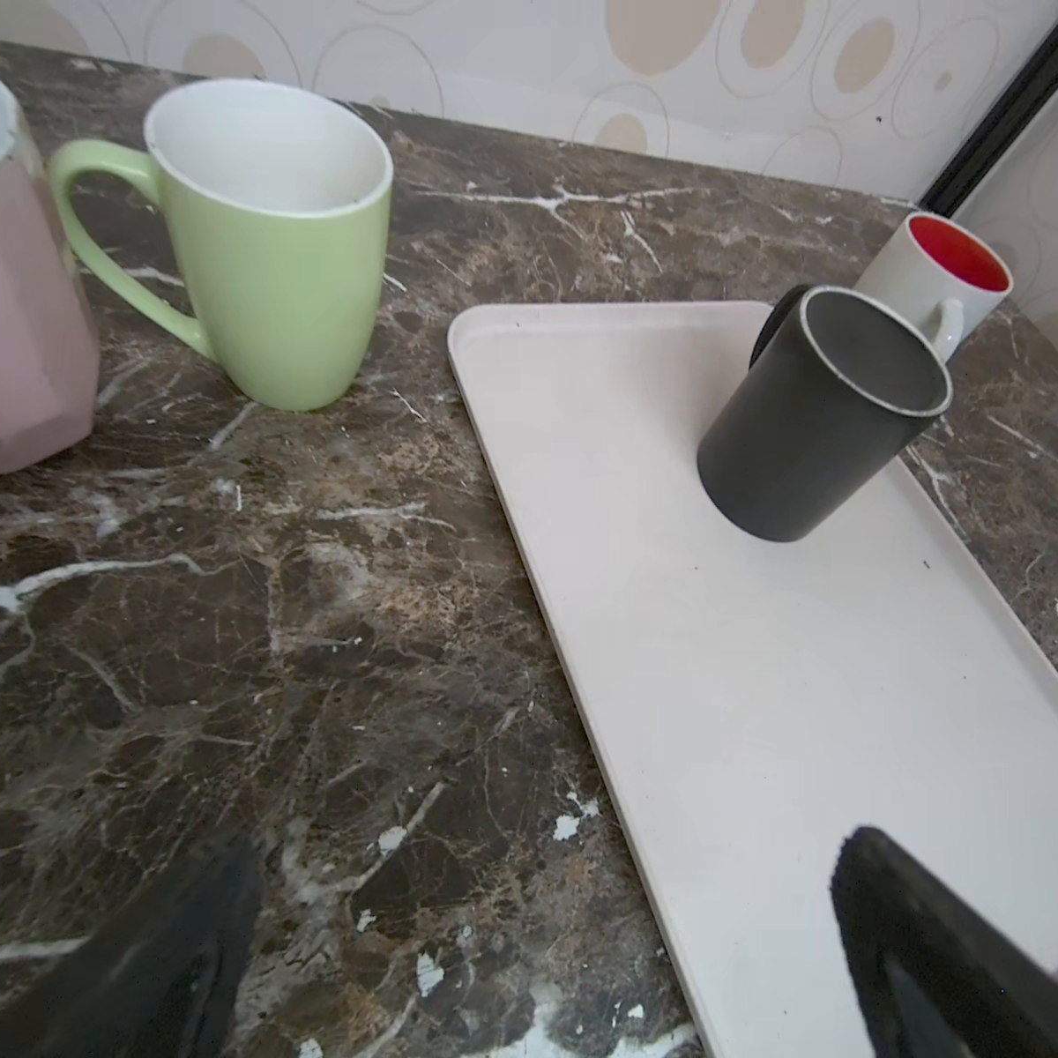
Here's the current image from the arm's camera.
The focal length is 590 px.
Operator: need width of the black mug seen at <842, 391>
Answer in mm.
Robot: 80mm
Operator: I want to know how far the tray seen at <818, 685> is from the black mug seen at <842, 391>. Answer in mm.
Robot: 130mm
Operator: How far does the camera sit from the black mug seen at <842, 391> (mm)?
Robot: 251mm
Operator: What's the depth to the tray (mm)?
Robot: 286mm
